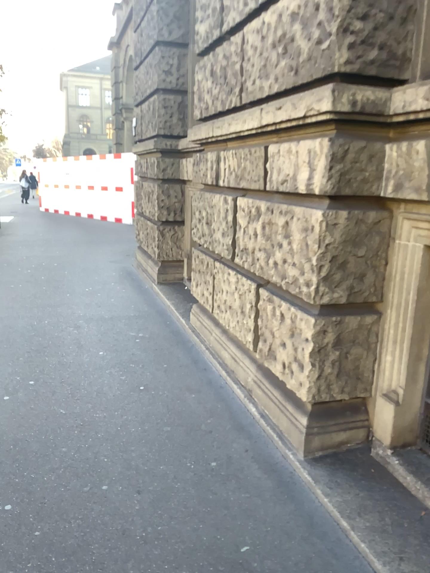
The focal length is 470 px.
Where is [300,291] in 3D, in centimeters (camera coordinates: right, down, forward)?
(43, 5, 237)

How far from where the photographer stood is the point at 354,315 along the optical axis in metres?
2.30

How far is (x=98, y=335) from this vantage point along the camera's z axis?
4.27 m

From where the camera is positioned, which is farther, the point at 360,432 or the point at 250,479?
the point at 360,432

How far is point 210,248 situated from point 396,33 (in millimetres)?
2127

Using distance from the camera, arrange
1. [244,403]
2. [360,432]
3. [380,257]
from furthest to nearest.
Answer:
1. [244,403]
2. [360,432]
3. [380,257]

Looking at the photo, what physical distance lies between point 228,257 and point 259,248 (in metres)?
0.57

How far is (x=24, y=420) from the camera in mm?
2828

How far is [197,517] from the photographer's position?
2.05 meters

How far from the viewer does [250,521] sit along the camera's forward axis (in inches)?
79.6

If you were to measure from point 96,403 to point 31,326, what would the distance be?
5.93 ft

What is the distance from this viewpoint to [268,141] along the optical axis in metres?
2.69

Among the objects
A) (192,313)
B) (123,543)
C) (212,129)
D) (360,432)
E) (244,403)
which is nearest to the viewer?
(123,543)

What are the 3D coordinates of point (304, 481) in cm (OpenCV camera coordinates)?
(43, 96, 225)

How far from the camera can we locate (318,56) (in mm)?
2107

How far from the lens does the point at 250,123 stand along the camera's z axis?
9.37 ft

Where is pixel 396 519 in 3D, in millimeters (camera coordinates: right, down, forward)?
(755, 991, 1961)

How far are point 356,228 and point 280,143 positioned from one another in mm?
699

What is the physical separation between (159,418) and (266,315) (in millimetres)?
903

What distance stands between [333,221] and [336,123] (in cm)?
47

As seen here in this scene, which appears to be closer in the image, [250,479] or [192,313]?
[250,479]

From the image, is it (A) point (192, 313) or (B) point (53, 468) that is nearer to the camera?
(B) point (53, 468)

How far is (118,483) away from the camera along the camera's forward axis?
2262 millimetres
